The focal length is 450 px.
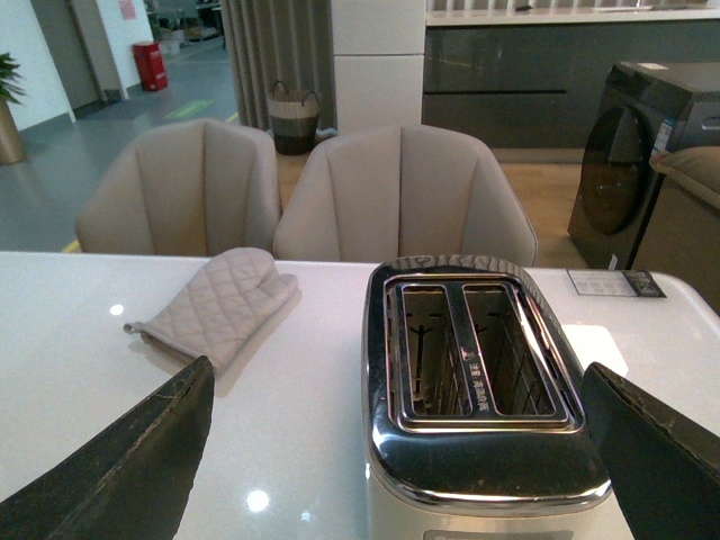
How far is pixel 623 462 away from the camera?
0.085 meters

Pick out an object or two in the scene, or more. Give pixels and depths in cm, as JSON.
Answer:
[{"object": "toaster", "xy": [484, 450], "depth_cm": 25.9}]

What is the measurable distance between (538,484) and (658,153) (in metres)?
1.740

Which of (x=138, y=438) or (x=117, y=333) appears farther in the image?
(x=117, y=333)

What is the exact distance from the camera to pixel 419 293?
40.1cm

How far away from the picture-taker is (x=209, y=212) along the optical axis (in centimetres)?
100.9

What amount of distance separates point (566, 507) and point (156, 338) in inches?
19.93

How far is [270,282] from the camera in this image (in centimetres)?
70.3

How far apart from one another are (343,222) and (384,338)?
595 millimetres

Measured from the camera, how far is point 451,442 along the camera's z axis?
0.869 ft

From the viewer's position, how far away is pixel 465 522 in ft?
0.812

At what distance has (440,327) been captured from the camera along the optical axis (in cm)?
40.7

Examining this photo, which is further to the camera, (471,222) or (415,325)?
(471,222)

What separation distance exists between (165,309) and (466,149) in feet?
2.063

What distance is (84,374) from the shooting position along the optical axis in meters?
0.579

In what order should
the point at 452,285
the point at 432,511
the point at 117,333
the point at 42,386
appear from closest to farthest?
the point at 432,511 < the point at 452,285 < the point at 42,386 < the point at 117,333

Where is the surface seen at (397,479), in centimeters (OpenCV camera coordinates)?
(2.1, 11.5, 25.0)

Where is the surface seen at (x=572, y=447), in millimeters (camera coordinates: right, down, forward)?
(124, 101, 260)
